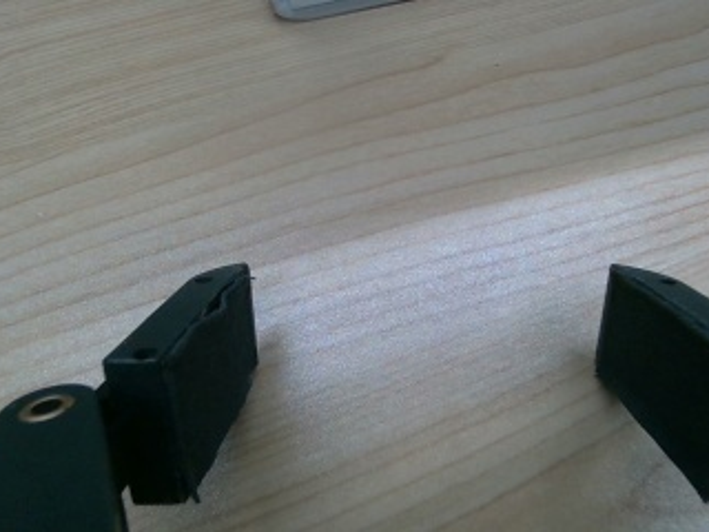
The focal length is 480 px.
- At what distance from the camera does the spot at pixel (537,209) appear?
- ~12.2 cm.
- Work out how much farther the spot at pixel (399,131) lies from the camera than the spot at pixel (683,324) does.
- ~7.1 cm.
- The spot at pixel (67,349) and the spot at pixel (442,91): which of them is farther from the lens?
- The spot at pixel (442,91).
